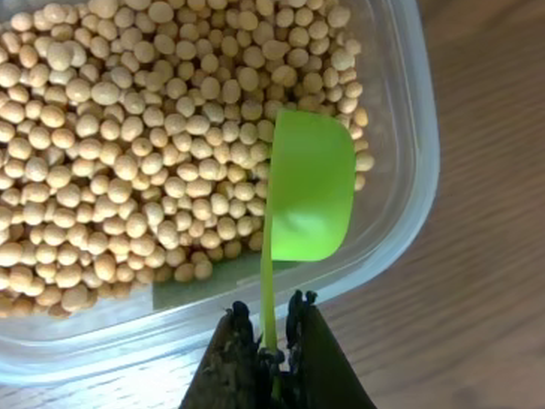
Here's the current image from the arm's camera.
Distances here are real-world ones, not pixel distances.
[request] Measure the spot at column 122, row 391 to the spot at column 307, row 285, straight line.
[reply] 12.9 centimeters.
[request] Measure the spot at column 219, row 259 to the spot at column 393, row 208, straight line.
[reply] 5.9 centimeters.
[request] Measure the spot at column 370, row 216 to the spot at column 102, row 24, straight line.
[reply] 10.2 centimeters.
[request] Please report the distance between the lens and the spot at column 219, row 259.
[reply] 16.5 centimeters.
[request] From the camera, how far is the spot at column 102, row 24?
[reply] 13.6 centimeters.
